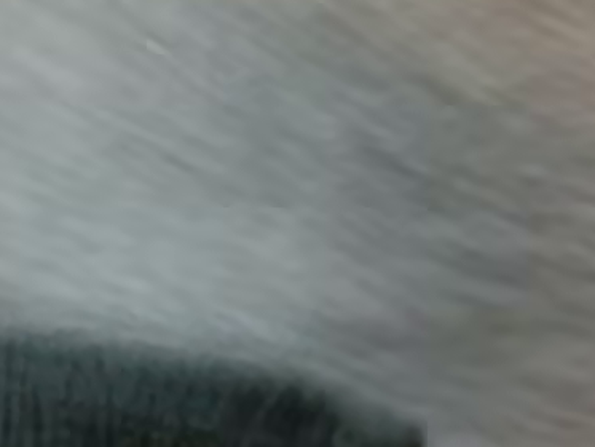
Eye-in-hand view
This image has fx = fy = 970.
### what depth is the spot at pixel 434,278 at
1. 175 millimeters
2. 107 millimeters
2

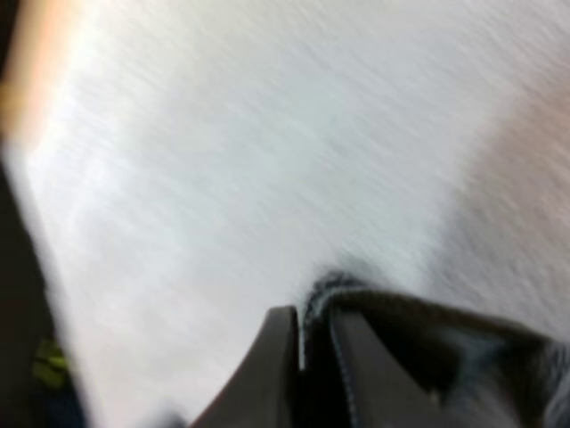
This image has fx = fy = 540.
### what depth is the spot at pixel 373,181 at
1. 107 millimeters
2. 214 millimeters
2

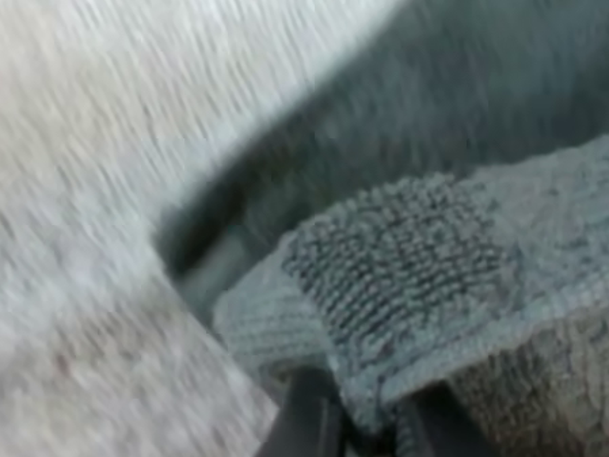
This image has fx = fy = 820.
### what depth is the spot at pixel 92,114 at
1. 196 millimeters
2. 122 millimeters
1

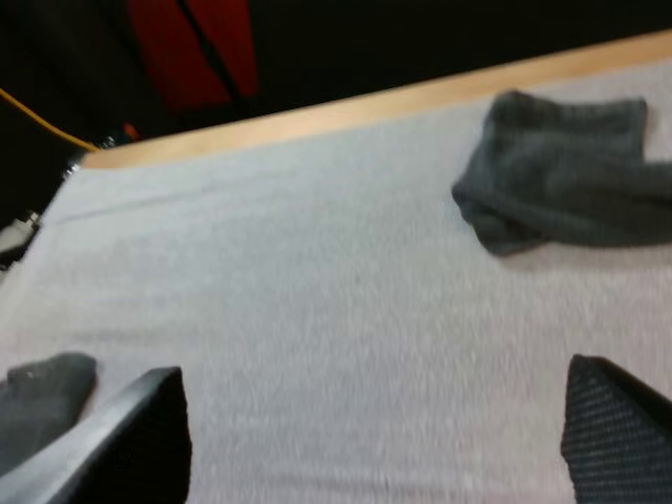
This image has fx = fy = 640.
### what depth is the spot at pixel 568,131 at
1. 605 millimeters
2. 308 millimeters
1

